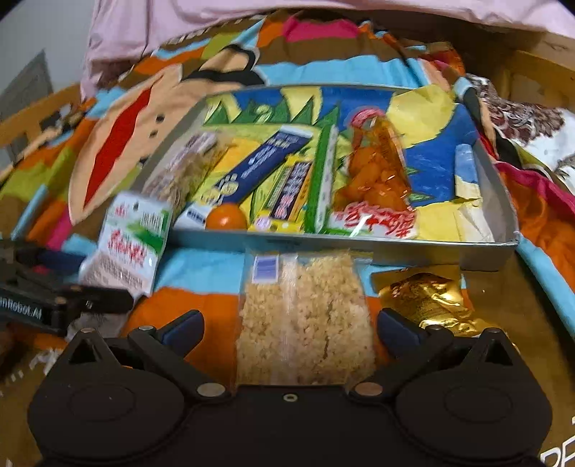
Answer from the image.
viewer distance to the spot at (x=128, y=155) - 31.8 cm.
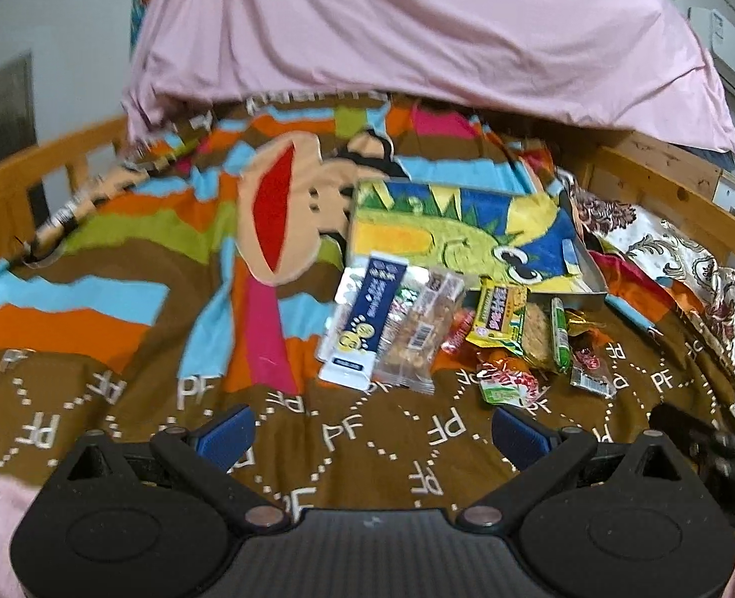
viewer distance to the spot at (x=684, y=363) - 31.9 cm.
